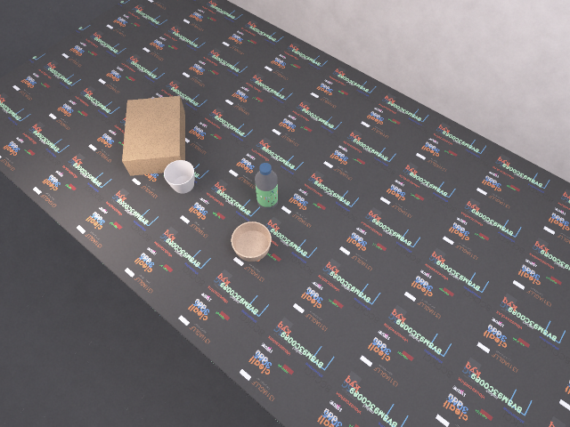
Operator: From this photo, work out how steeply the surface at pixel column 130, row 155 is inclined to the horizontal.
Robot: 1 deg
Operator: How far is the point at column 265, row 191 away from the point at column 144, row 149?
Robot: 383 mm
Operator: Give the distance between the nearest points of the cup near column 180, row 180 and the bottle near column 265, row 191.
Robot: 181 mm
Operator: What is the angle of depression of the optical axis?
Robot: 61 deg
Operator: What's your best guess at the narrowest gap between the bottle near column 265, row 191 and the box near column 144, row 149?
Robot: 238 mm
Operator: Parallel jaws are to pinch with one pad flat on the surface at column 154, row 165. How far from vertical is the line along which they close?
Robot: 90 deg
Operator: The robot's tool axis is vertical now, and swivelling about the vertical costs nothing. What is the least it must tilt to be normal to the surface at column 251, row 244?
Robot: 0 deg
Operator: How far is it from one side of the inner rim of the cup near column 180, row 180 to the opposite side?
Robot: 81 mm
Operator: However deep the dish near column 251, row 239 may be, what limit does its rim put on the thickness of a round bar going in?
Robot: 98 mm
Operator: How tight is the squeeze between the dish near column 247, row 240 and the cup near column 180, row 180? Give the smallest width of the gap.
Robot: 193 mm
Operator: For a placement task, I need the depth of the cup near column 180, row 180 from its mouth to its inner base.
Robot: 60 mm
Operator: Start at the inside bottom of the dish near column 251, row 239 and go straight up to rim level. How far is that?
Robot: 37 mm
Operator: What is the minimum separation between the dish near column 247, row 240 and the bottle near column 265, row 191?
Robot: 64 mm
